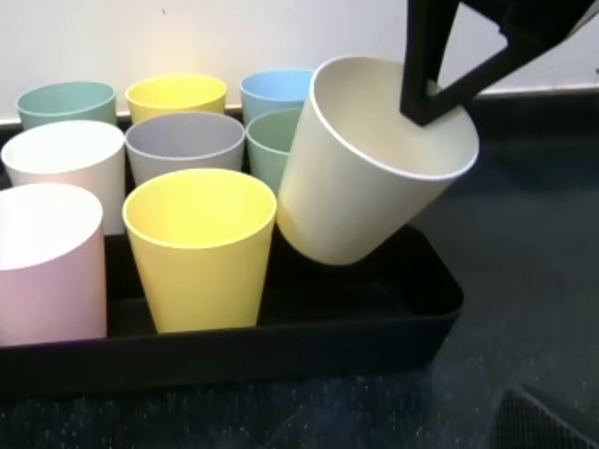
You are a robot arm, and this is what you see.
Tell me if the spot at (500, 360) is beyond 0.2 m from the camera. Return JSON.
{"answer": true}
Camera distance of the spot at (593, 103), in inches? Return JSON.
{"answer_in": 23.1}
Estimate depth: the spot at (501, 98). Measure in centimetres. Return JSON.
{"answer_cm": 56.5}
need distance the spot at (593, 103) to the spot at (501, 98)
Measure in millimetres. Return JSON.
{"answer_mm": 94}
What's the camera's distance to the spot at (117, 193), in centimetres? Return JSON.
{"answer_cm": 34.0}
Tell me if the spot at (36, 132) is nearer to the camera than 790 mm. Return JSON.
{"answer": true}
